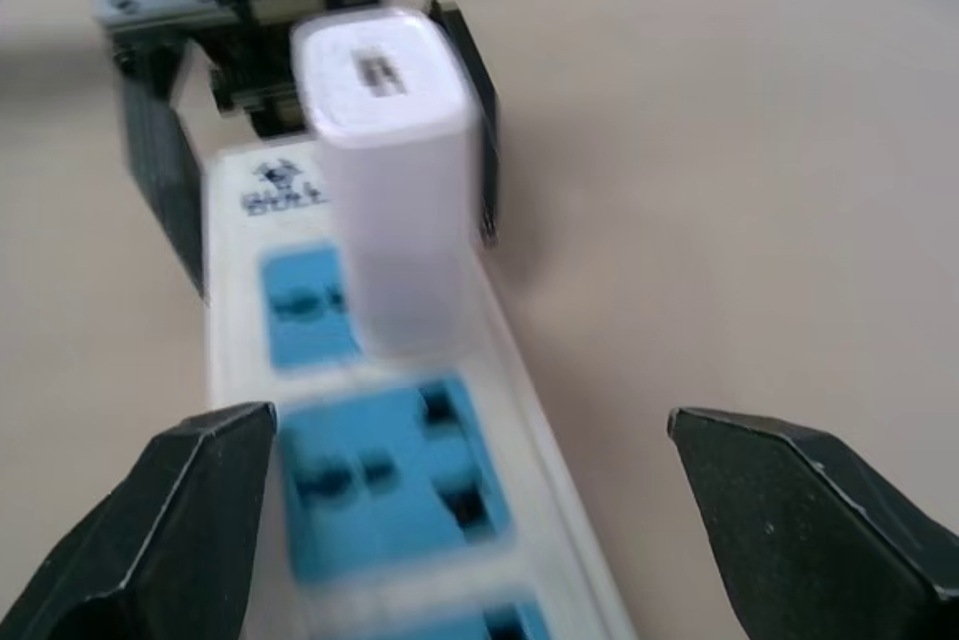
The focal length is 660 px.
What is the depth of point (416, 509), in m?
0.104
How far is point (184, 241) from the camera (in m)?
0.161
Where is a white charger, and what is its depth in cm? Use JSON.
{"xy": [386, 95], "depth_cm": 10.1}
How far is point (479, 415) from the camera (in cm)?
11.6
